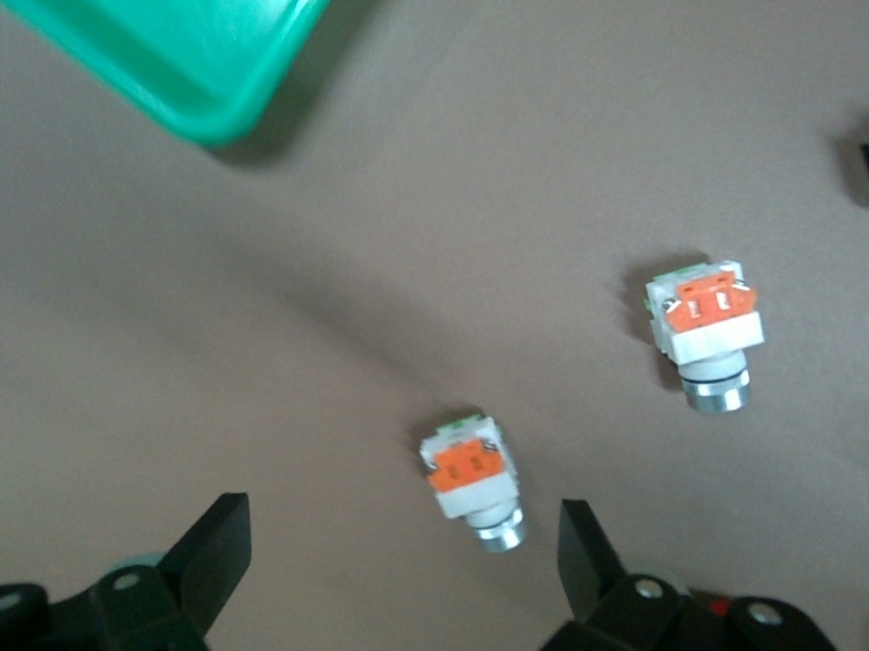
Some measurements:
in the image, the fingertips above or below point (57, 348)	below
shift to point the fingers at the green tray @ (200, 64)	left by 3.8 in, up by 6.9 in
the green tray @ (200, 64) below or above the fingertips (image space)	above
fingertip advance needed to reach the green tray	3.3 in
